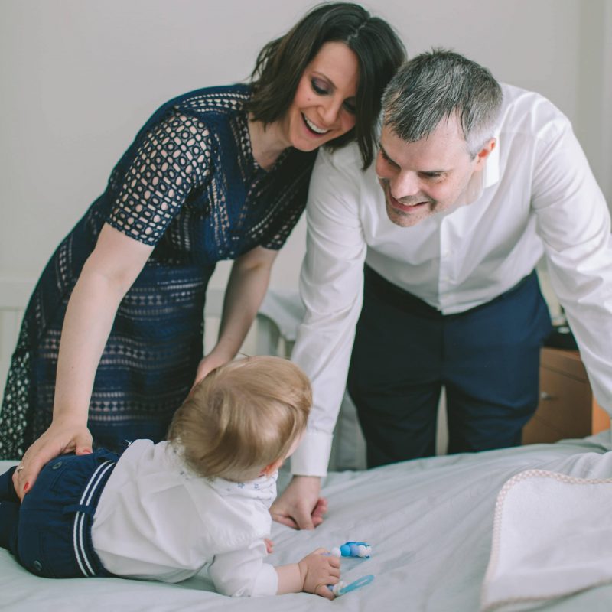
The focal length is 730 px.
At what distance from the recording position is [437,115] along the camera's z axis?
1.17 metres

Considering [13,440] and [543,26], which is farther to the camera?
[543,26]

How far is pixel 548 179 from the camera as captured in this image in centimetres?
137

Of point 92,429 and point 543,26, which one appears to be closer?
point 92,429

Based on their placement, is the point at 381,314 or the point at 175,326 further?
the point at 381,314

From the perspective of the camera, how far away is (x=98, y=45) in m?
2.29

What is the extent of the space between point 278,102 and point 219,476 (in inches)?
25.6

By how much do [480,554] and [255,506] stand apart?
31cm

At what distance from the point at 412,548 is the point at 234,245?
640mm

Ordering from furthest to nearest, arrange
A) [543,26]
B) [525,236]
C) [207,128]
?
1. [543,26]
2. [525,236]
3. [207,128]

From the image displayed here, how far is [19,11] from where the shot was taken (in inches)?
89.2

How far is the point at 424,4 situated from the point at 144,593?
218 centimetres

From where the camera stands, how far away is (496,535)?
35.8 inches

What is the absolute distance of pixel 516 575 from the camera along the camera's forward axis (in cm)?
80

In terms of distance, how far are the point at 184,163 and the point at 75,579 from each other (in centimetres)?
64

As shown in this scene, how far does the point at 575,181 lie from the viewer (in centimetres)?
136

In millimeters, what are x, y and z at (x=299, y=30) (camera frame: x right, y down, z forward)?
(-11, -460, 1223)

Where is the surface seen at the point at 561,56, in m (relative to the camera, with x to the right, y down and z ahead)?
(0.88, -0.86, 2.53)

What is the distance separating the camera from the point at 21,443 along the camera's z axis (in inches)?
55.1

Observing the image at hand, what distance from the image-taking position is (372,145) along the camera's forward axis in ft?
4.36

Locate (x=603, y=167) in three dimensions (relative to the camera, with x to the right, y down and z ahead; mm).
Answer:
(1005, -468, 2475)

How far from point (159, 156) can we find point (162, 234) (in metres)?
0.13

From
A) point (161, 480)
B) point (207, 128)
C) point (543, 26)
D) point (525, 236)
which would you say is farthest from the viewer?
point (543, 26)
